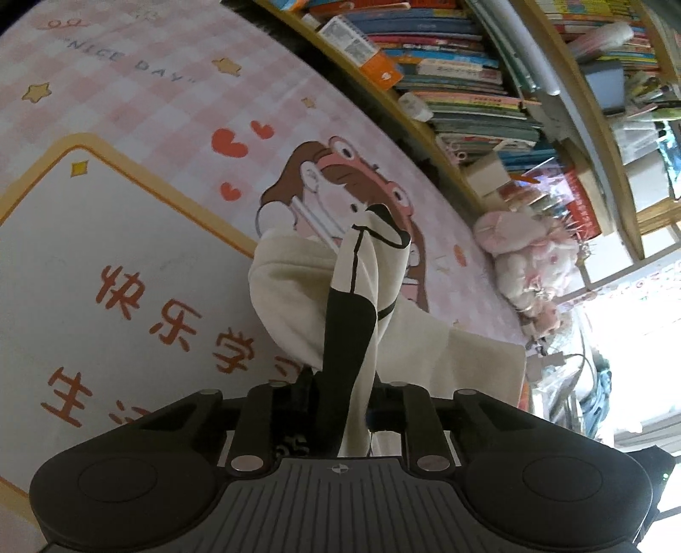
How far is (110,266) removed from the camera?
13.8cm

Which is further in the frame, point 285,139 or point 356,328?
point 285,139

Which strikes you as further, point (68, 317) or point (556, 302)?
point (556, 302)

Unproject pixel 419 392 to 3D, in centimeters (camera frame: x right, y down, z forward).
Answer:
(2.4, 3.0, 9.1)

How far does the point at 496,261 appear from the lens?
21.29 inches

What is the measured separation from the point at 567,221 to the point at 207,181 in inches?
26.37

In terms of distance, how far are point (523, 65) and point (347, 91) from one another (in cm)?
27.9

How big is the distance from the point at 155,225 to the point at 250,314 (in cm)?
8.1

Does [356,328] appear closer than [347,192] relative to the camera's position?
Yes

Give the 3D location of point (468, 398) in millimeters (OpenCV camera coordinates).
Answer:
(39, 32, 87)

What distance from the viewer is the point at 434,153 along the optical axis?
46.9 centimetres

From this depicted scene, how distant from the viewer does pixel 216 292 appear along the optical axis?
179 millimetres

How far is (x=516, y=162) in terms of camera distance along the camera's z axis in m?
0.496

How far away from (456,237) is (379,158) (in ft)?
0.589

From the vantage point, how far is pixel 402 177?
414mm

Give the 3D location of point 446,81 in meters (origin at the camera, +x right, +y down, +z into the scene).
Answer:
(0.178, -0.356, 0.427)

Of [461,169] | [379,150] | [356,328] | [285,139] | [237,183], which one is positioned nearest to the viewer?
[356,328]

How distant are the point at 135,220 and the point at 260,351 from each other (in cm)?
11.0

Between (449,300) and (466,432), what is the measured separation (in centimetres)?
32.1

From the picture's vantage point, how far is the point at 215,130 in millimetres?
219

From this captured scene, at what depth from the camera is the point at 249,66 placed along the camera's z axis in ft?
0.920

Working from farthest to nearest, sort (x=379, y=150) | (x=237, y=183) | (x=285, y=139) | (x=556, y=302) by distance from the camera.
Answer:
(x=556, y=302), (x=379, y=150), (x=285, y=139), (x=237, y=183)

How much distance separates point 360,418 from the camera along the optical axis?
0.095 meters
